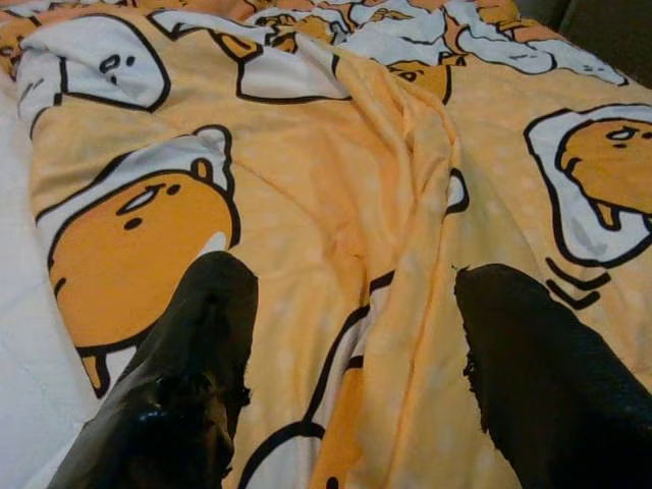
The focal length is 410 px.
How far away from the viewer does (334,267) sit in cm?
26.1

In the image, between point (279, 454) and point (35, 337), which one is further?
point (35, 337)

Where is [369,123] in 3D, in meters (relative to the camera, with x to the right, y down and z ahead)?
(0.034, -0.091, 0.314)

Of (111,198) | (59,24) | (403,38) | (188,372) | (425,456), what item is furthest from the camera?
(403,38)

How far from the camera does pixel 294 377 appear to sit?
21.6cm

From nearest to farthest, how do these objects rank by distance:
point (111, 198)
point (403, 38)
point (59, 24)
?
point (111, 198), point (59, 24), point (403, 38)

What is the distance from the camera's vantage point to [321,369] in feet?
0.717

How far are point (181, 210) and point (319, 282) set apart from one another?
0.359ft

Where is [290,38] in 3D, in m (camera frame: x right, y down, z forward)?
(-0.033, -0.204, 0.409)

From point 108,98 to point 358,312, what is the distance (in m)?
0.280

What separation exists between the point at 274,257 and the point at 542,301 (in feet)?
0.651

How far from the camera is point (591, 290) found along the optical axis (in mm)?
269

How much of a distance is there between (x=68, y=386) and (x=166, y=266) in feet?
0.268

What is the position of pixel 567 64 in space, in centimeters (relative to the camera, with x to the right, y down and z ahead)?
(29.0, -21.4, 49.1)

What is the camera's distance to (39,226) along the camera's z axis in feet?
0.922

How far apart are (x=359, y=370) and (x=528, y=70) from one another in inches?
17.07

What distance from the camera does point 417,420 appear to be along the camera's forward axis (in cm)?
18.0

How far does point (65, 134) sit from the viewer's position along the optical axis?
0.315m

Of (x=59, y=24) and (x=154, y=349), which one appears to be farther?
(x=59, y=24)

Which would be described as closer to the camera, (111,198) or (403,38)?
(111,198)

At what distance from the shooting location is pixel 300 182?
1.017 feet

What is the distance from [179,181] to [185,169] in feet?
0.049

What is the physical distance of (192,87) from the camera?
1.217 feet
